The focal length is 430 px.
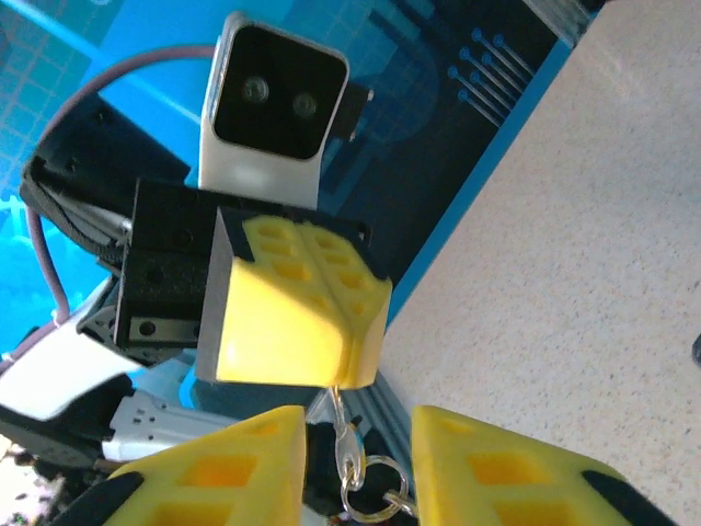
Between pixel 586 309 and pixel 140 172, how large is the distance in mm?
426

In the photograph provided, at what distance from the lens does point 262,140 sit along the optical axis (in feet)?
0.534

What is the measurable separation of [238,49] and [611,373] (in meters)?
0.402

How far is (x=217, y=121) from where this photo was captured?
157 millimetres

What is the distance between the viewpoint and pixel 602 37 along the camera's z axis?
65.0 centimetres

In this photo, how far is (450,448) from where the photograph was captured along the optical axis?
71 mm

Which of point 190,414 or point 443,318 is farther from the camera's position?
point 443,318

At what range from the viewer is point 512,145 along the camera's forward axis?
714mm

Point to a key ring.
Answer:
[381,502]

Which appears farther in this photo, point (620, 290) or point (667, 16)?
point (667, 16)

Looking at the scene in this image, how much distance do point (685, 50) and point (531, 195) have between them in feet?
0.758

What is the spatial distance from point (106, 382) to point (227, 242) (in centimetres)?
40.7

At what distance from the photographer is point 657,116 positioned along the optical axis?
1.598ft

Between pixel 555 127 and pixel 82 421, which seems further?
pixel 555 127

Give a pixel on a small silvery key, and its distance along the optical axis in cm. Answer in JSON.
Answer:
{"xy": [349, 443], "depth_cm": 50.1}

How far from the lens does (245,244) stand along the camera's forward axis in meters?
0.121

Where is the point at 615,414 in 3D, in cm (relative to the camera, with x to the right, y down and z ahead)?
(22.6, 12.7, 36.5)

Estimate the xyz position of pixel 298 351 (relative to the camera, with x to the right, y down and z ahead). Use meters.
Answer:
(-0.013, 0.021, 0.106)

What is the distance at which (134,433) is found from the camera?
427 mm
